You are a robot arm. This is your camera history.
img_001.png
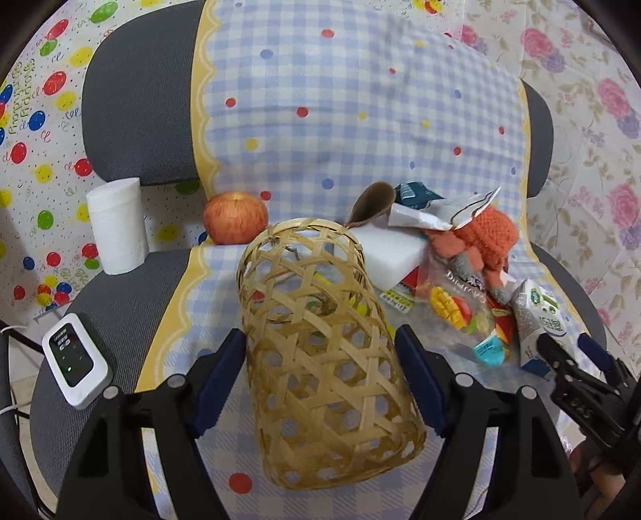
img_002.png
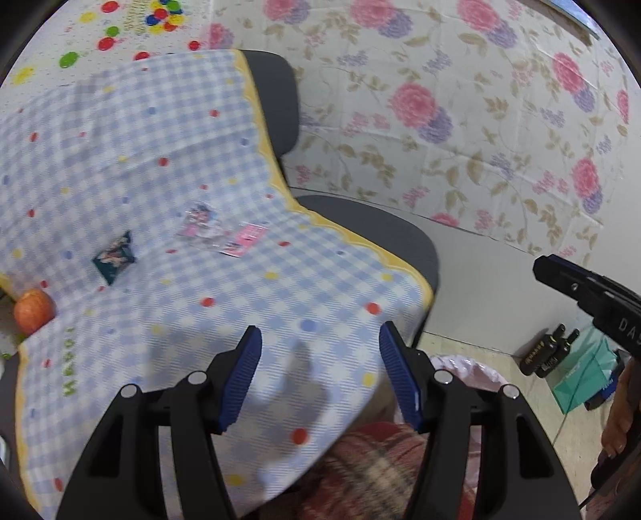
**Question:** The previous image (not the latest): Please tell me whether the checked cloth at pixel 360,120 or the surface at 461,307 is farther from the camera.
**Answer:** checked cloth at pixel 360,120

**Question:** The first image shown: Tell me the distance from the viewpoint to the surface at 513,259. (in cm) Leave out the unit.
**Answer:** 33.6

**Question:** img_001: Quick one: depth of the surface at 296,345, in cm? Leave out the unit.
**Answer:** 9.4

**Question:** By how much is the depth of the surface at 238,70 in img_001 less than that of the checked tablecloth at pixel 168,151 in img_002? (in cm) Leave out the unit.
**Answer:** 11.7

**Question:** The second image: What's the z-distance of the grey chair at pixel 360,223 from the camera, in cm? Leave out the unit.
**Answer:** 40.0

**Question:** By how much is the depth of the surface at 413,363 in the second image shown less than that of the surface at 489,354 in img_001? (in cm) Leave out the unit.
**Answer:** 7.7

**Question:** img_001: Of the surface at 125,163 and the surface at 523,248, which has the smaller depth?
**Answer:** surface at 125,163

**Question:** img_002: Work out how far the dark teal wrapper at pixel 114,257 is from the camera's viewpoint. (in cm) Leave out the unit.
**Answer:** 27.2

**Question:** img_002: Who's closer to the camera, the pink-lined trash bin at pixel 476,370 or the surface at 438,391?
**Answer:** surface at 438,391

